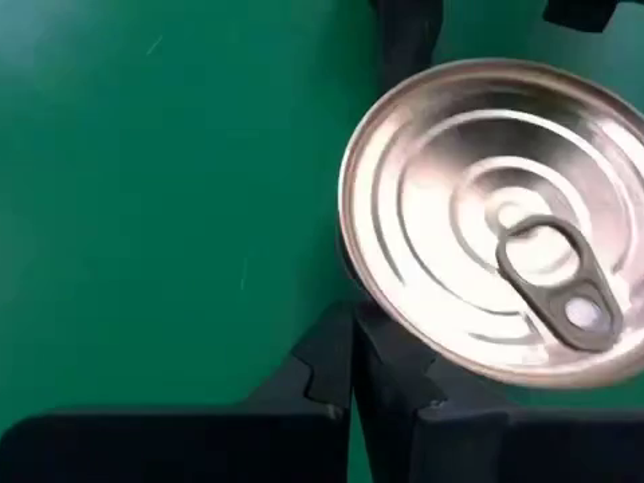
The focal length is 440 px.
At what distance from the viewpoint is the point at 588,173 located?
0.11 metres

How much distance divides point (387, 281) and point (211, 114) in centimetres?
9.9

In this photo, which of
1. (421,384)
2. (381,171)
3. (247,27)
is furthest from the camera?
(247,27)

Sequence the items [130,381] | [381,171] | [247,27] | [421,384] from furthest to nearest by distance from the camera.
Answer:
[247,27] > [130,381] > [381,171] > [421,384]

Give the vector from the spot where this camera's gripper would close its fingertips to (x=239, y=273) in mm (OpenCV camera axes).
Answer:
(-35, -10, 31)

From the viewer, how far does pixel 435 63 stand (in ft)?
0.55

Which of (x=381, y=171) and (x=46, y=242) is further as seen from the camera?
(x=46, y=242)

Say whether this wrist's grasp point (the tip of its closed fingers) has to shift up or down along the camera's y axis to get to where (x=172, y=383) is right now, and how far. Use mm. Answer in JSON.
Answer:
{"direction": "down", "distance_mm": 24}

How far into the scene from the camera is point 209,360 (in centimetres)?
13.4

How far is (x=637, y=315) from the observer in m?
0.10

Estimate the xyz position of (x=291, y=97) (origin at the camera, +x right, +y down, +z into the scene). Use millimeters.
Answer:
(-11, -53, 161)

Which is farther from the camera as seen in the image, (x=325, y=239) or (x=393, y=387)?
(x=325, y=239)

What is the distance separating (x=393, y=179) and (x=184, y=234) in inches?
2.93

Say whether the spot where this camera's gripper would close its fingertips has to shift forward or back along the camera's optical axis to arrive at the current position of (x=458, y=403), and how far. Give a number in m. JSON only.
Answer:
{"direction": "back", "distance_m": 0.052}

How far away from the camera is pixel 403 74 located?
0.13 metres

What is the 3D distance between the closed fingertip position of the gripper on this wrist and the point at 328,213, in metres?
0.05

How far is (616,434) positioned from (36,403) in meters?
0.14

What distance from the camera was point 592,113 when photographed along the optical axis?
0.367 feet

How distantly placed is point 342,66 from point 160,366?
0.410ft

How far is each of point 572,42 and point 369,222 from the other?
0.452 ft

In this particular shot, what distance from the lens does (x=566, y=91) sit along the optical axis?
4.43 inches

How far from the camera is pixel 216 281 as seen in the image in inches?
5.51

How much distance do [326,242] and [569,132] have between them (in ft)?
0.25

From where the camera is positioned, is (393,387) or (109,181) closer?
(393,387)

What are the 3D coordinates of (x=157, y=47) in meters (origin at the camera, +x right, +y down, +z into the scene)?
(-0.063, -0.074, 0.166)

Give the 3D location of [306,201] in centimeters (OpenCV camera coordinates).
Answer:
(-0.5, -1.3, 14.9)

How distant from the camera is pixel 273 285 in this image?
0.459 ft
